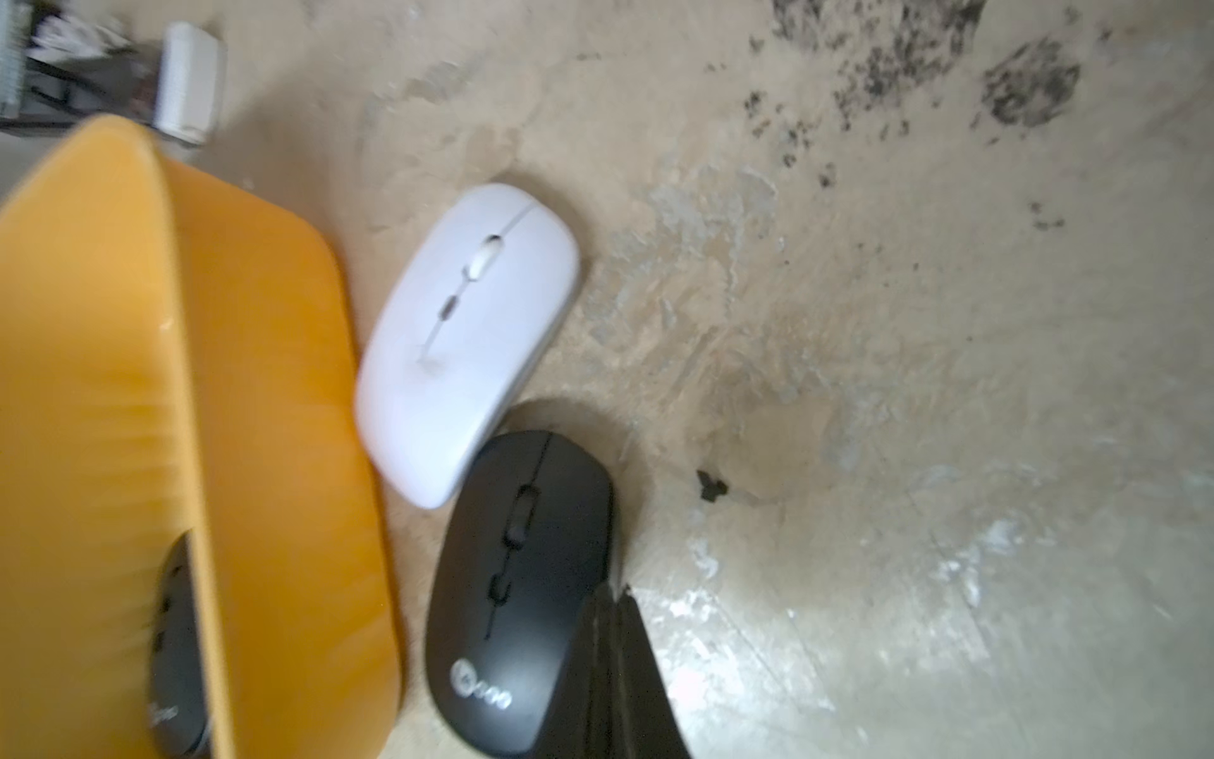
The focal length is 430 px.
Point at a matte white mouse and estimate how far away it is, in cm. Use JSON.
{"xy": [474, 312], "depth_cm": 13.4}
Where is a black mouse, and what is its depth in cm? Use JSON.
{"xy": [525, 562], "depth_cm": 12.5}
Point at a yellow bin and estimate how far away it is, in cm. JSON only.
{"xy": [141, 325], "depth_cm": 21.8}
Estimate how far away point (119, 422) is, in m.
0.209
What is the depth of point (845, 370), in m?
0.117
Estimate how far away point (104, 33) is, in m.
0.250
